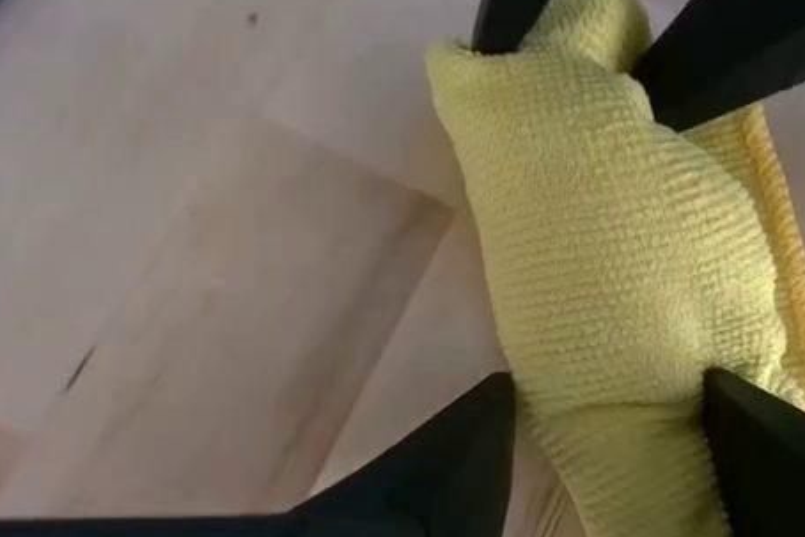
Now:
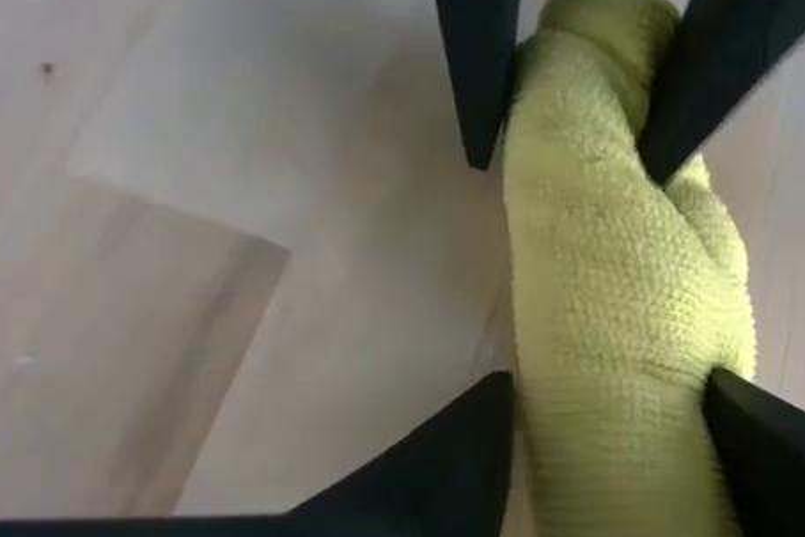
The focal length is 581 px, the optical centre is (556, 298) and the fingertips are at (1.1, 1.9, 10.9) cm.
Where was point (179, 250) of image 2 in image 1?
[362, 203]
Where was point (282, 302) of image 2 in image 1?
[445, 255]
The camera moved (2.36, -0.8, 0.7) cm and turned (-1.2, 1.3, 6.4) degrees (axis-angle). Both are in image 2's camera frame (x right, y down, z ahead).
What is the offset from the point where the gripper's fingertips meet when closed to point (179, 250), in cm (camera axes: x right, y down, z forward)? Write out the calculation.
Same point in image 1: (362, 203)
Lens distortion: small
Corrected for the turn = (362, 203) rotated by (1.2, -1.3, -6.4) degrees = (336, 213)
Shift in x = 336 - 179 = 157 px
Pixels from centre = 336 - 556 = -220 px
Depth = (focal length * move right - pixels from centre * move ahead) / shift = (581 * 2.36 - (-220) * 0.7) / 157 = (1371.16 - (-154)) / 157 = 1525.16 / 157 = 9.7 cm
Right of the camera = (x - centre x) * depth / focal length = (179 - 556) * 9.7 / 581 = -6.3 cm
Down from the camera = (y - centre y) * depth / focal length = (250 - 298) * 9.7 / 581 = -0.8 cm
Offset = (right, down, depth) - fingertips = (-6.3, -0.8, 9.7) - (1.1, 1.9, 10.9) = (-7.4, -2.7, -1.2) cm
Between the fingers? no
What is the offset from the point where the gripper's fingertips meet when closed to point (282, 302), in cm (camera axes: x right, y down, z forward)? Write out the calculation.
Same point in image 1: (445, 255)
Lens distortion: small
Corrected for the turn = (445, 255) rotated by (1.2, -1.3, -6.4) degrees = (426, 256)
Shift in x = 426 - 282 = 144 px
Pixels from centre = 426 - 556 = -130 px
Depth = (focal length * move right - pixels from centre * move ahead) / shift = (581 * 2.36 - (-130) * 0.7) / 144 = (1371.16 - (-91)) / 144 = 1462.16 / 144 = 10.2 cm
Right of the camera = (x - centre x) * depth / focal length = (282 - 556) * 10.2 / 581 = -4.8 cm
Down from the camera = (y - centre y) * depth / focal length = (302 - 298) * 10.2 / 581 = 0.1 cm
Offset = (right, down, depth) - fingertips = (-4.8, 0.1, 10.2) - (1.1, 1.9, 10.9) = (-5.9, -1.8, -0.7) cm
Between the fingers? no
